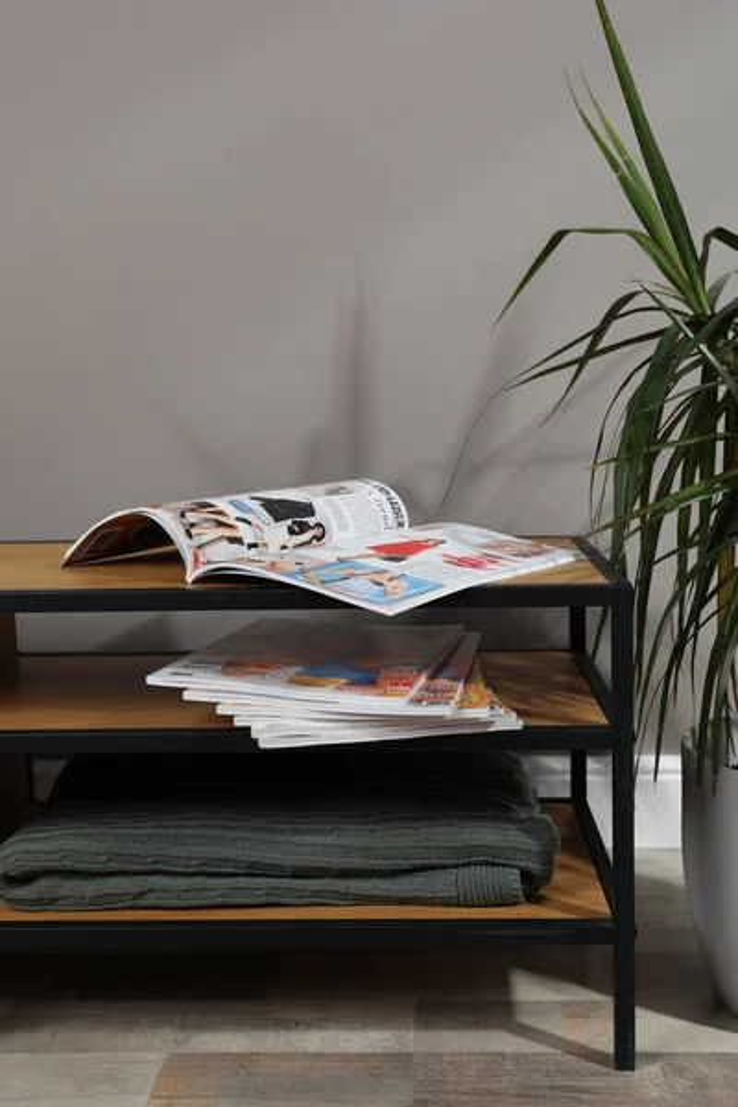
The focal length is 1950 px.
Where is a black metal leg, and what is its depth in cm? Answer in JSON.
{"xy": [624, 820], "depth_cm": 161.4}
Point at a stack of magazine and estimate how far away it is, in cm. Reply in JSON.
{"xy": [344, 681], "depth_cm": 162.6}
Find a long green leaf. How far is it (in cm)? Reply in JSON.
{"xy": [641, 207], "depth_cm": 163.6}
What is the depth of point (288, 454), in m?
2.061
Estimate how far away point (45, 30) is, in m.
2.000
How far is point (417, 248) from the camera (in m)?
2.021
